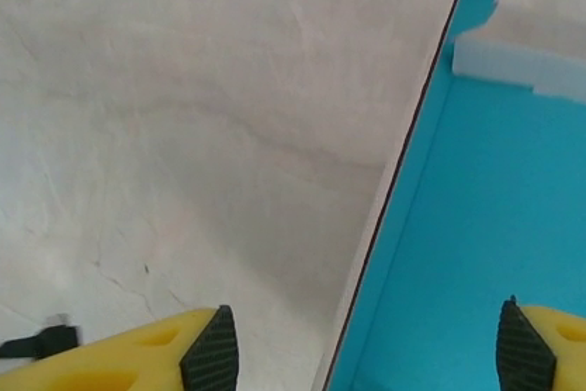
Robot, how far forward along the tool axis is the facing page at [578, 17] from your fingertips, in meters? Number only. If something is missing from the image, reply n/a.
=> n/a
